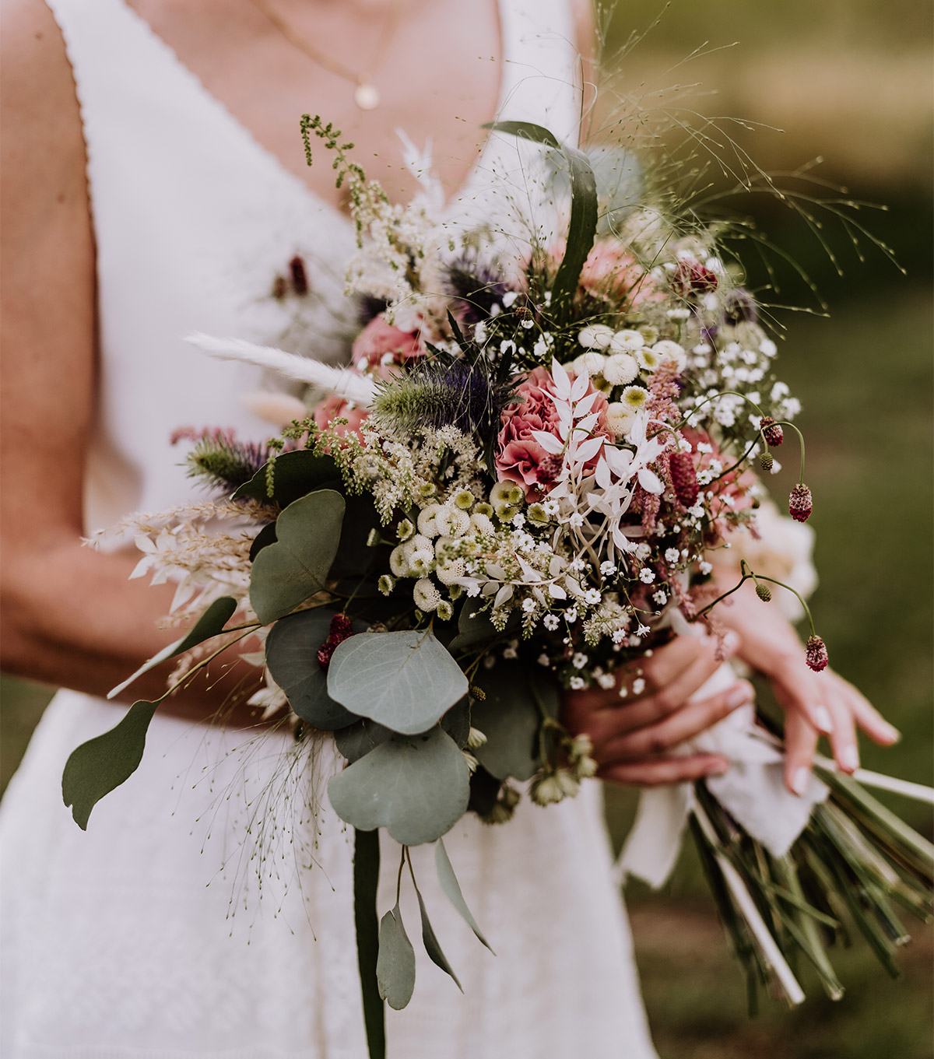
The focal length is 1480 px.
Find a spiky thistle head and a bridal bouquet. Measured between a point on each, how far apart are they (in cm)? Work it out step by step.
Spiky thistle head: pixel (443, 395), depth ≈ 73.6 cm
Bridal bouquet: pixel (521, 550), depth ≈ 72.2 cm
Gap in the image plane ≈ 8.6 cm
Depth gap = 73.6 − 72.2 = 1.4 cm
Total distance = √(gap in the image plane² + depth gap²) = √(8.6² + 1.4²) = 8.7 cm
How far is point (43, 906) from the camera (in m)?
0.958
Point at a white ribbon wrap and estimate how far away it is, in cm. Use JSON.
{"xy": [730, 789], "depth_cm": 96.8}
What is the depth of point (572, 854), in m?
1.042
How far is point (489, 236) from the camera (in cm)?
81.1
